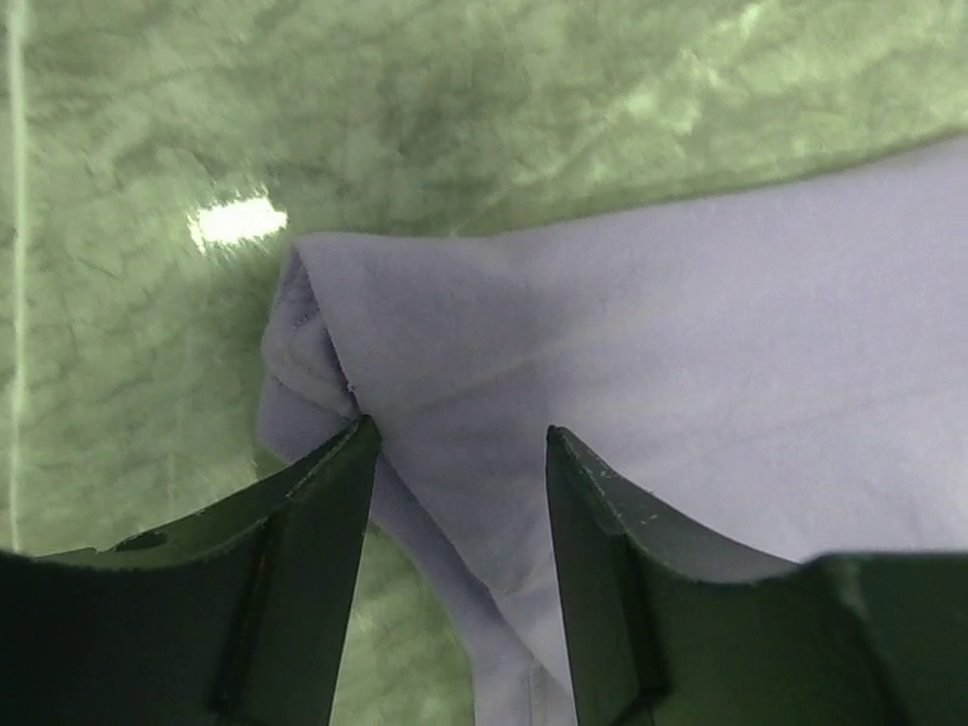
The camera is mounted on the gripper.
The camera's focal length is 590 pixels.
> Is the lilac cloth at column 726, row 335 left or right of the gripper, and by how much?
75 millimeters right.
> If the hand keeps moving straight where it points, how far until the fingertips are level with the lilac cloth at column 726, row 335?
Approx. 34 millimeters.
